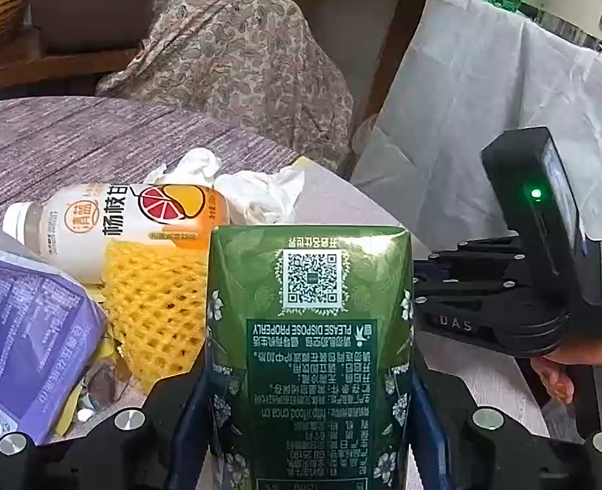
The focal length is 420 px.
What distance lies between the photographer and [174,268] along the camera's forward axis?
0.194m

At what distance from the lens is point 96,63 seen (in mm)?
601

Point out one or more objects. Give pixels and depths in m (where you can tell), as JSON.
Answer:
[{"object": "green drink carton", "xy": [309, 322], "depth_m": 0.089}, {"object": "white sheet", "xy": [546, 119]}]

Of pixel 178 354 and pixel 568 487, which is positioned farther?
pixel 178 354

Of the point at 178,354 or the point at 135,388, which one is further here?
the point at 135,388

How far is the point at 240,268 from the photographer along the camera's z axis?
0.092 meters

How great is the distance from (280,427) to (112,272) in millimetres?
137

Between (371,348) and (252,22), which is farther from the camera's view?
(252,22)

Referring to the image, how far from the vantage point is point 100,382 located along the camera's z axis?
7.44 inches

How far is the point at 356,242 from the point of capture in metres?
0.093

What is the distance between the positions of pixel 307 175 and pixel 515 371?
10.19 inches

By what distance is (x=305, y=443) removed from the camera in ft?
0.282

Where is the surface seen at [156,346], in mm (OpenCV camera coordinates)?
(-63, 44, 170)

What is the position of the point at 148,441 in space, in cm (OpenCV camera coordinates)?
(-3.1, 4.0, 7.4)

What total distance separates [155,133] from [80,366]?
285 mm

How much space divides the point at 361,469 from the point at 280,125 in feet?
2.864

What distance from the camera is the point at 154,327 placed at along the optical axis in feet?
0.565

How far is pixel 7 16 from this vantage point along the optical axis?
0.535 meters
